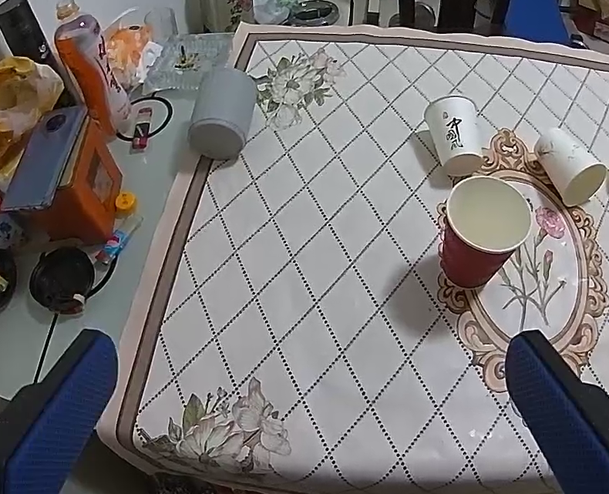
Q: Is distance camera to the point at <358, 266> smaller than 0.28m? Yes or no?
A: No.
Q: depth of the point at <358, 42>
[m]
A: 0.748
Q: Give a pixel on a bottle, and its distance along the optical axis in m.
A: <85, 65>, 0.559m
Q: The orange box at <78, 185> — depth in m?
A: 0.493
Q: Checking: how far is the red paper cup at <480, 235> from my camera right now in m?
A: 0.437
